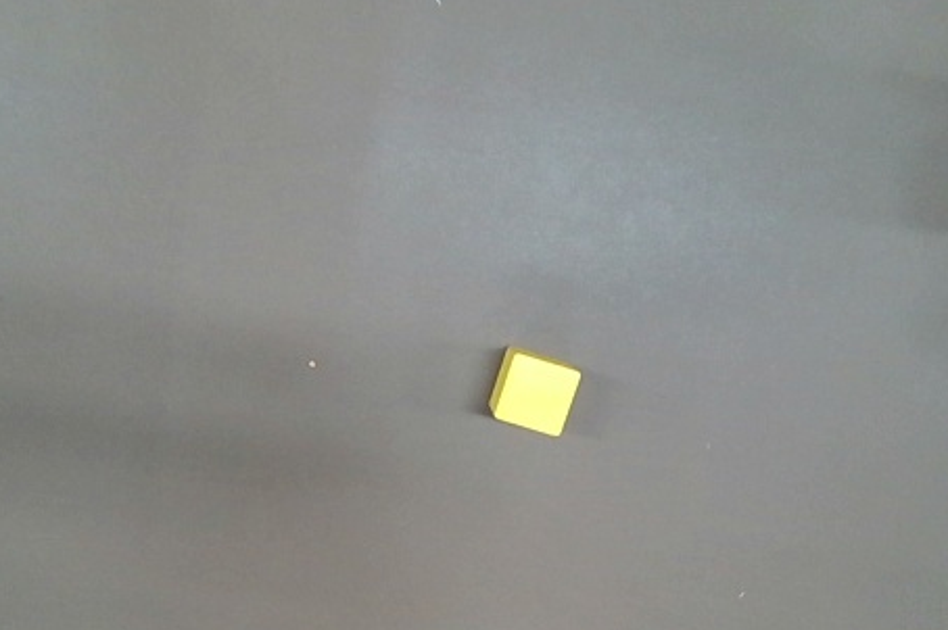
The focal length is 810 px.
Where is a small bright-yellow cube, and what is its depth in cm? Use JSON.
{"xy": [535, 384], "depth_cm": 57.5}
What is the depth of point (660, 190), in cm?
58.6
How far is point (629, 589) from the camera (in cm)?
65.0
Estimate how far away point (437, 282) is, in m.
0.603
